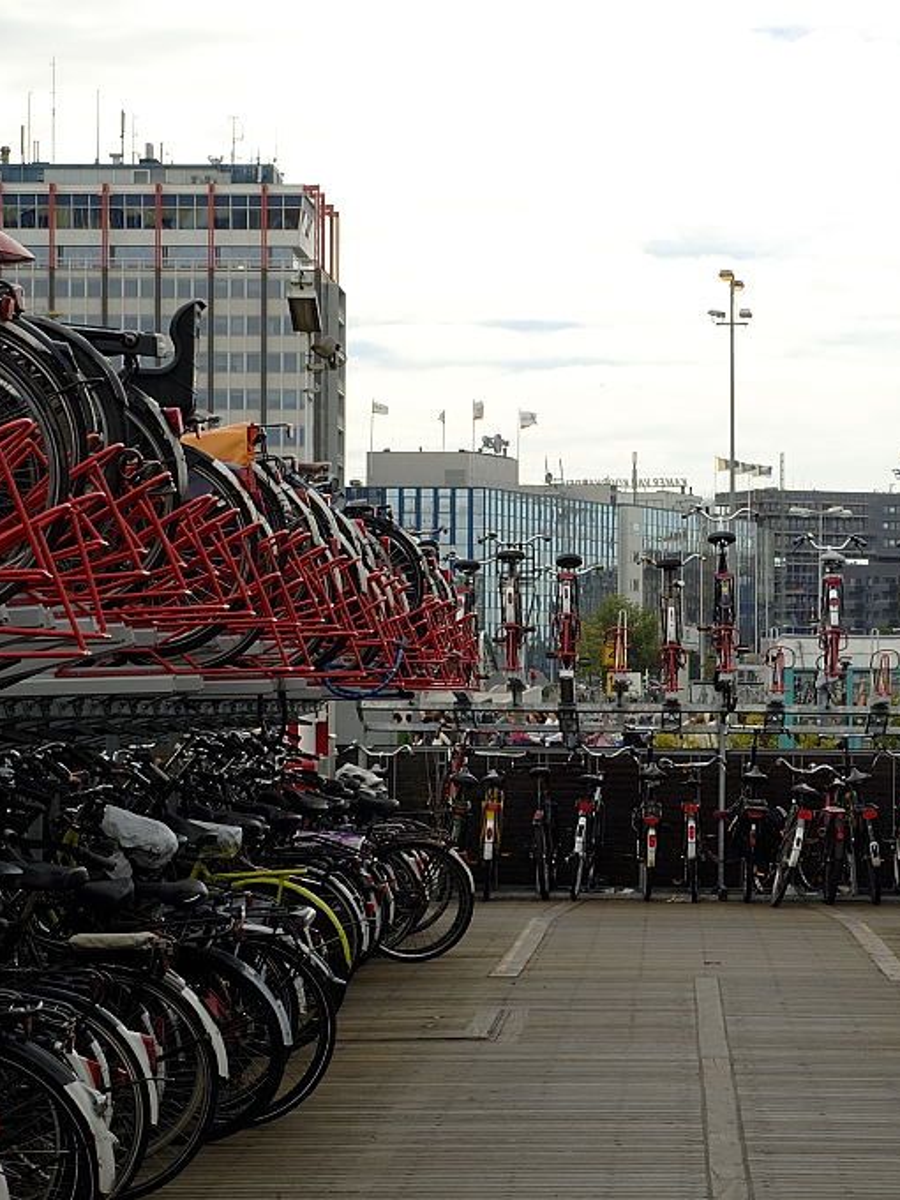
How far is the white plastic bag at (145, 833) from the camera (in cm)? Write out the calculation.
Edges: (100, 826), (177, 852)
True size ≈ 32.6 cm
Size in the image = √((177 - 100)² + (852 - 826)²) = 81 px
Focal length ≈ 2580 px
Distance from the camera = focal length · true size / size in the image = 2580 · 32.6 / 81 = 1038.4 cm
